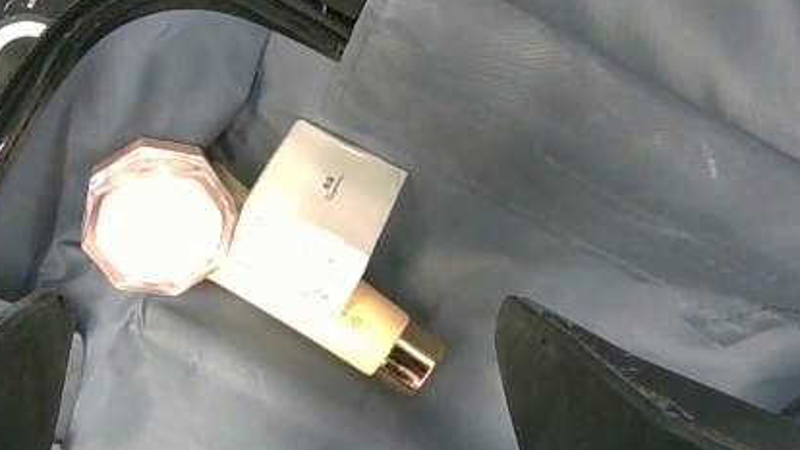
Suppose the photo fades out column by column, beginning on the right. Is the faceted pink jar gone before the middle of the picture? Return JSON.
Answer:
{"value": "no"}
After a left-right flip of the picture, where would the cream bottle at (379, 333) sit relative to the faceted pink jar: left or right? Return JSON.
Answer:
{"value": "left"}
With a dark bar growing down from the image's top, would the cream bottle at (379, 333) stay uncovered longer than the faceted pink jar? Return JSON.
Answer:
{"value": "yes"}
